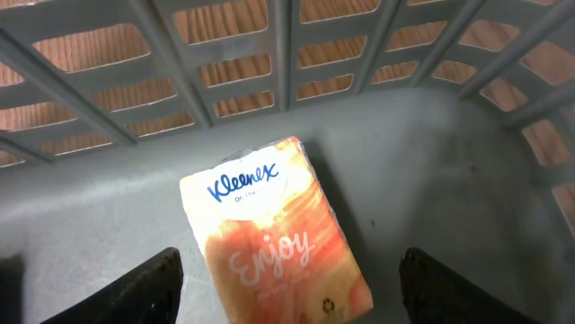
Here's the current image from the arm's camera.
1. Tell me the distance from the viewpoint to the orange-and-white packet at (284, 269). In metres, please. Tell me briefly.
Approximately 0.101 m.
2. Sideways, where's the orange-and-white packet compared to the fingertips in metres? Tell me briefly.
Something like 0.001 m left.
